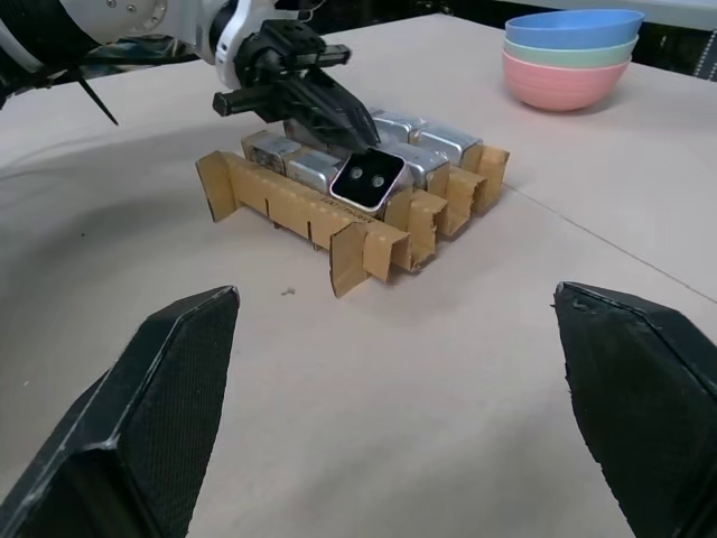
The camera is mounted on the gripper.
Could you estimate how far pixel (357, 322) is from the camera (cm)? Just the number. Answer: 26.1
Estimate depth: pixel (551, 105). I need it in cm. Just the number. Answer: 44.3
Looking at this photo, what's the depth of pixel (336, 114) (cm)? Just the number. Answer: 28.1
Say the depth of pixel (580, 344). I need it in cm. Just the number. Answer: 8.8
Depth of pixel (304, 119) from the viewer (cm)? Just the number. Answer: 29.3
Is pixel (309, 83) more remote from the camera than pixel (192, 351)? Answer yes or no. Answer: Yes
